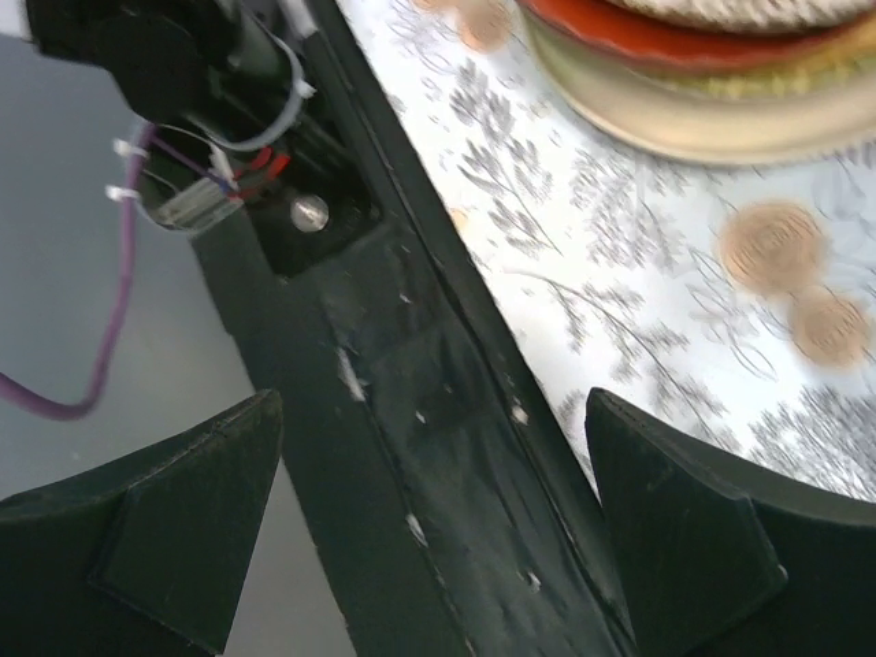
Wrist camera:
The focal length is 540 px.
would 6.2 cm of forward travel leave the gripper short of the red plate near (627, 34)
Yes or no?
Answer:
Yes
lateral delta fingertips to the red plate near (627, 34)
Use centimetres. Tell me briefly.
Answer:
Estimate: 7 cm to the right.
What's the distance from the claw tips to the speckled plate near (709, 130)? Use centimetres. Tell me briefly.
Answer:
Something like 18 cm.
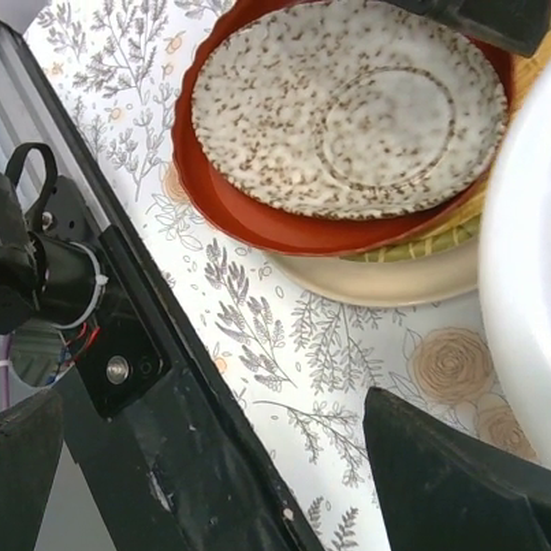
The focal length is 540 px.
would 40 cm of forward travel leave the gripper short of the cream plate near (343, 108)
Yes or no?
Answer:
No
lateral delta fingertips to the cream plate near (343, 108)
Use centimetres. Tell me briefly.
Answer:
Estimate: 7 cm to the right.
